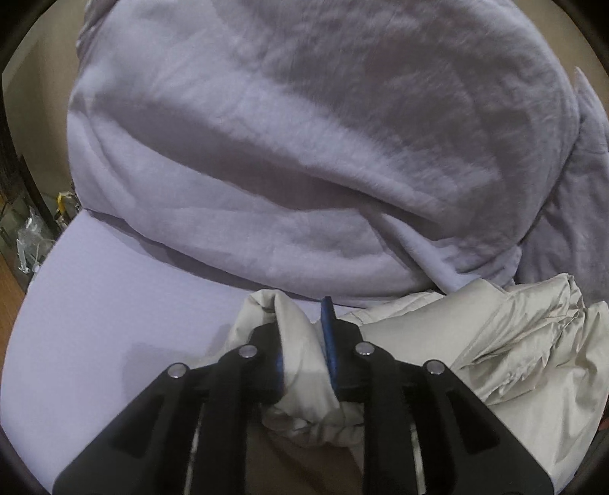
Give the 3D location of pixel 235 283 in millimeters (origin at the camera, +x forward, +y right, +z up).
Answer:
(208, -63, -31)

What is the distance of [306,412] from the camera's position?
2.79 inches

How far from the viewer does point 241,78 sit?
118 millimetres

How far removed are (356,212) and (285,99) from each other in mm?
93

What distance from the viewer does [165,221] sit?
0.162 meters

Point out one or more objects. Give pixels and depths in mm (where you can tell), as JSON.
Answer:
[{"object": "large lilac pillow", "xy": [305, 152], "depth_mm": 138}, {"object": "lilac bed sheet", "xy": [95, 305]}, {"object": "cream quilted puffer jacket", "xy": [476, 350], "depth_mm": 112}]

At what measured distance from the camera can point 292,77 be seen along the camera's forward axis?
11.8 centimetres

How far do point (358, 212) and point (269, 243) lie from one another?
0.233 ft

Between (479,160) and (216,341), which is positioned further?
(216,341)

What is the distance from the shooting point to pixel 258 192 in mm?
166

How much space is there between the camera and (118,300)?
0.561 feet

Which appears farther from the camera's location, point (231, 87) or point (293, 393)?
point (231, 87)

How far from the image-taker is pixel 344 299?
7.72 inches

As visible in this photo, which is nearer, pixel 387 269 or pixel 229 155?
pixel 229 155

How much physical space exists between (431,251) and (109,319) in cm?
30.3

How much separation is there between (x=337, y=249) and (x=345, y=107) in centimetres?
10.4

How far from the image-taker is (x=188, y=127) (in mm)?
129

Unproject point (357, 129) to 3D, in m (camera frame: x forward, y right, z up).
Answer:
(0.134, 0.034, 0.077)
